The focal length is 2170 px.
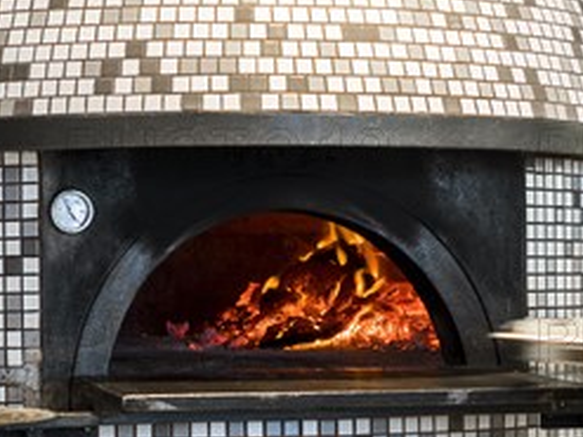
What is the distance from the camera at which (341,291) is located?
3363mm

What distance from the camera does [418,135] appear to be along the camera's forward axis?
3011 mm

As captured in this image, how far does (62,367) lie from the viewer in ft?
9.97

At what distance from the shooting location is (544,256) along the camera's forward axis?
3267 millimetres

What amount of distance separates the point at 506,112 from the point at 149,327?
64cm

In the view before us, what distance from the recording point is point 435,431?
310cm

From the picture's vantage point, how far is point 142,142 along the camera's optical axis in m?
2.94

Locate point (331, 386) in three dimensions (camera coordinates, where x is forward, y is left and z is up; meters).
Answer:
(2.86, -0.05, -0.22)

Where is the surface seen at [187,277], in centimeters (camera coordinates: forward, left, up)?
(338, 16, -9)

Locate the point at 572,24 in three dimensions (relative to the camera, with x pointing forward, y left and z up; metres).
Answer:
(3.34, -0.43, 0.30)

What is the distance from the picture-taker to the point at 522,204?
324cm

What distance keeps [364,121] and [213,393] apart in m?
0.46

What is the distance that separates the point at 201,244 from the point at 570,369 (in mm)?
675

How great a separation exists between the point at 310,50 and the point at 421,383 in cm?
50

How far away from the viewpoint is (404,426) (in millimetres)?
3082

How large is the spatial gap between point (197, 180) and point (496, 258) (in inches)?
18.7

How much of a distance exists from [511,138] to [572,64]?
24 cm

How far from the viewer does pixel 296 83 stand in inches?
117
